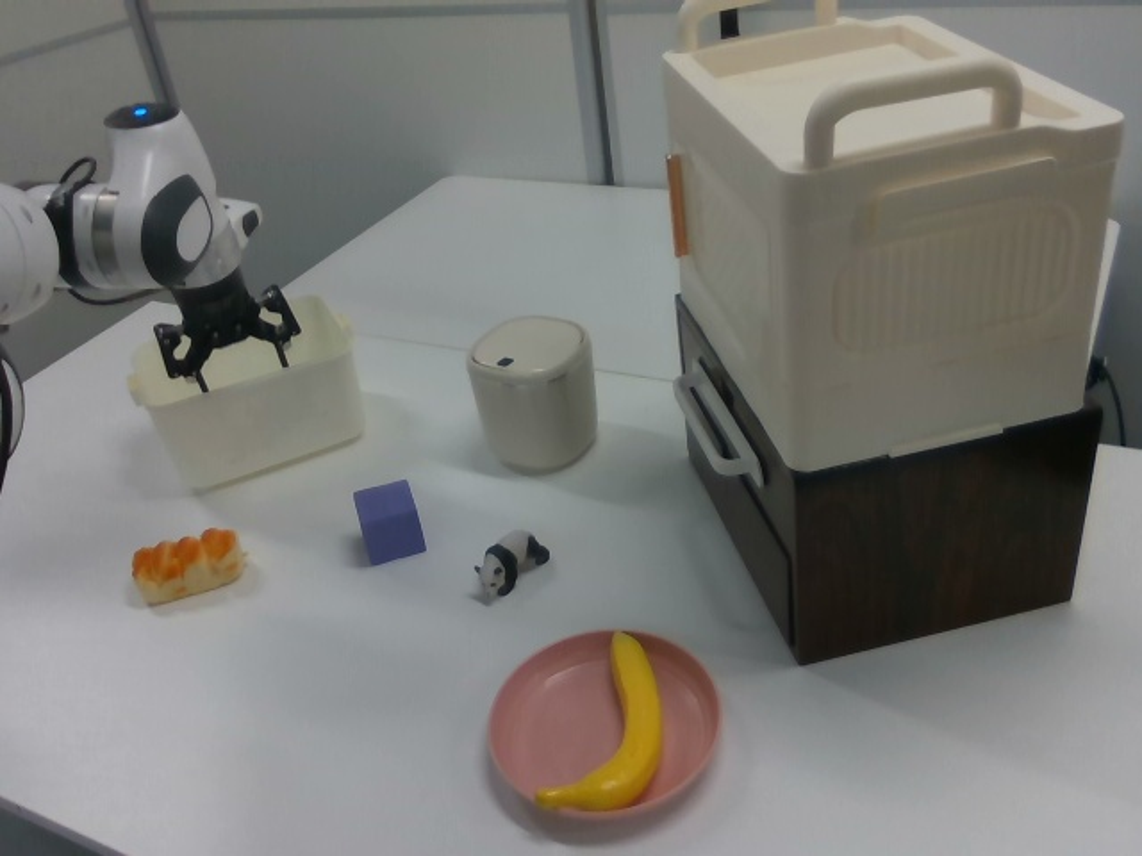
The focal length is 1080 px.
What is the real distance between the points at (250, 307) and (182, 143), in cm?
22.3
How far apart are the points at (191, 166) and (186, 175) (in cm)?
1.5
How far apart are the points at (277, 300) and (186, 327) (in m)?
0.101
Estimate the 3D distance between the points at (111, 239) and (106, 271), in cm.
3.5
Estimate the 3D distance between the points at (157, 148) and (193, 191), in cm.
4.8
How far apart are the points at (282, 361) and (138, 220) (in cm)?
32.3
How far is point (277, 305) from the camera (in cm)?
121.3
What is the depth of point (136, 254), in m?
0.973
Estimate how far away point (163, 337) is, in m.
1.173
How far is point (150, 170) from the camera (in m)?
0.992
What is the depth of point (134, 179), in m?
0.984
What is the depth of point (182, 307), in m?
1.157
